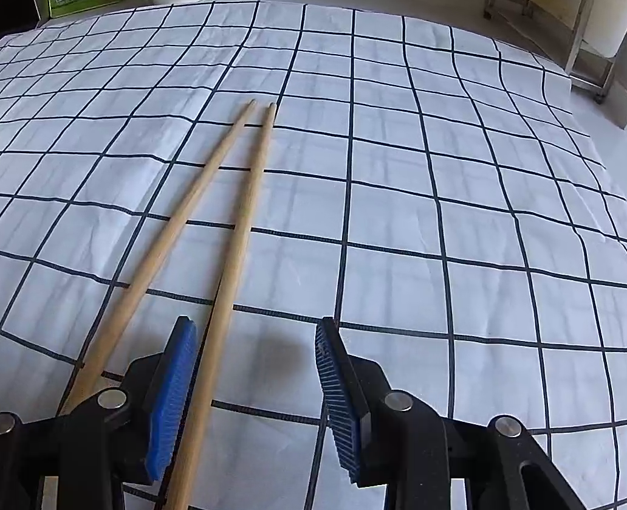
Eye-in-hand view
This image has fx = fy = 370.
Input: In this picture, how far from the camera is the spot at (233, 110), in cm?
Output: 21.6cm from the camera.
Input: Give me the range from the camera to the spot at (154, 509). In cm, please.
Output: About 9.2cm from the camera.
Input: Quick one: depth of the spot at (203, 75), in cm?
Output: It's about 24.3cm away.
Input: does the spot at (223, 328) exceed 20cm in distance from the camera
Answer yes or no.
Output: No.
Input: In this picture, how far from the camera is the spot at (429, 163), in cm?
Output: About 20.1cm from the camera.
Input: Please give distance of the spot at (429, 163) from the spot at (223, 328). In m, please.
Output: That's roughly 0.144m.
